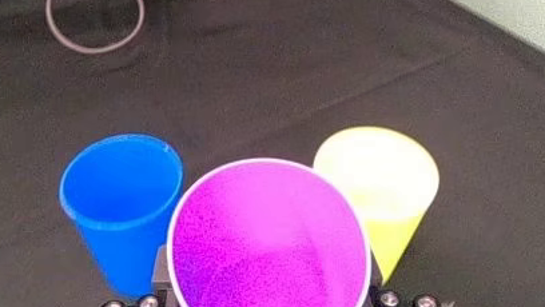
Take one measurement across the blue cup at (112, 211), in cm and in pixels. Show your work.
Actual size ≈ 7.3 cm
Edges: (98, 263), (135, 134)
Size in the image = sqrt((135 - 98)^2 + (263 - 134)^2) = 134 px
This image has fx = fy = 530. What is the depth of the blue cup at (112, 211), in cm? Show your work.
Distance = focal length * actual size / size in the image = 530 * 7.3 / 134 = 28.9 cm
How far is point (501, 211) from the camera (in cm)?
35.5
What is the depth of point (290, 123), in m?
0.429
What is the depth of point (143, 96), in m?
0.458
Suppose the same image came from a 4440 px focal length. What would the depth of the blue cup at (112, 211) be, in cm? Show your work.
Distance = focal length * actual size / size in the image = 4440 * 7.3 / 134 = 241.9 cm
